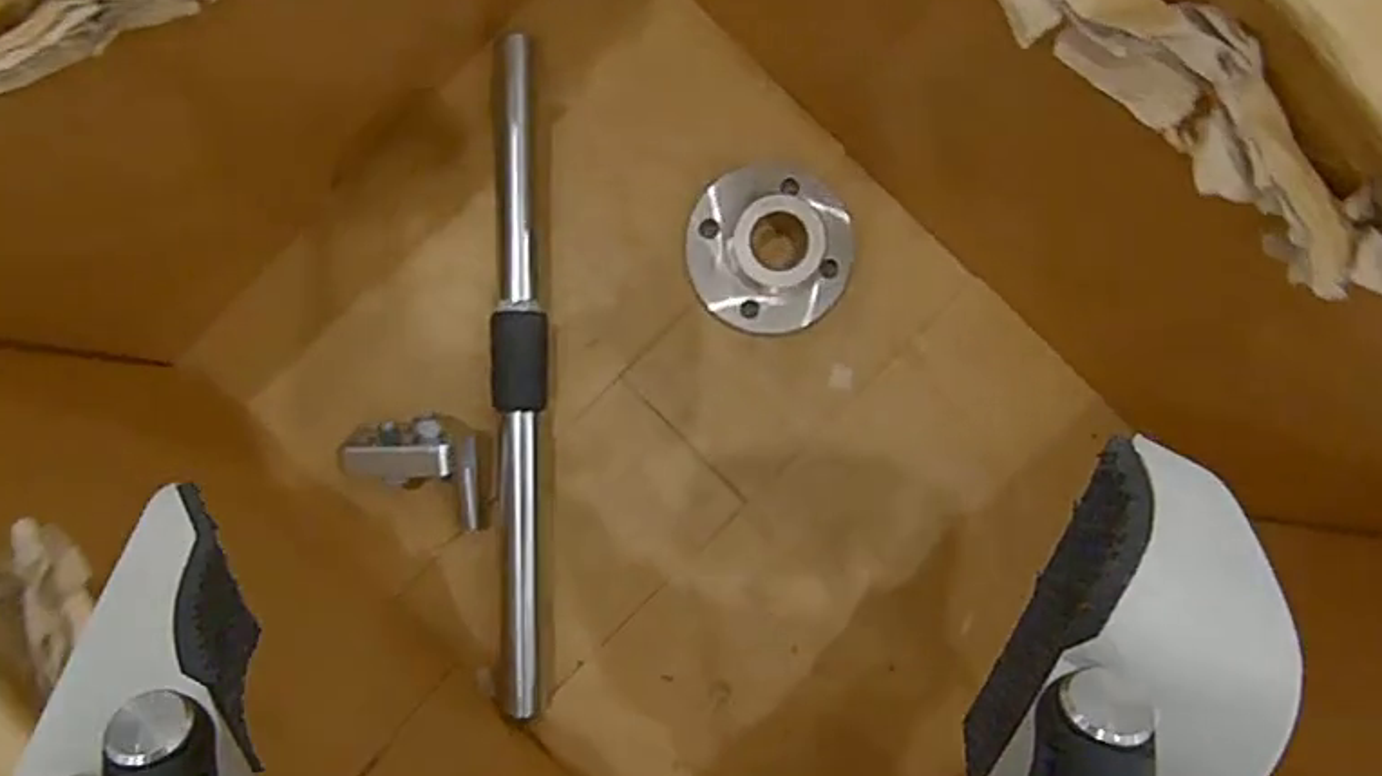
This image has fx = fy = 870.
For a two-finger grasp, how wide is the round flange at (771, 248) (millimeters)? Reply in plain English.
Edge to edge, the round flange at (771, 248) spans 58 mm.
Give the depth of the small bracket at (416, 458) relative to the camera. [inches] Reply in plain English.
Seen from the camera, the small bracket at (416, 458) lies at a depth of 11.2 in.
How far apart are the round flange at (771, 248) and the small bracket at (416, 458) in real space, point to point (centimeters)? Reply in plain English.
The direct distance between the round flange at (771, 248) and the small bracket at (416, 458) works out to 13.8 cm.
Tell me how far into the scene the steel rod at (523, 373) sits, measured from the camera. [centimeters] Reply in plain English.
The distance from the camera to the steel rod at (523, 373) is 28.6 cm.
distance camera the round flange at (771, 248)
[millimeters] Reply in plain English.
The camera sees the round flange at (771, 248) at a depth of 296 mm.
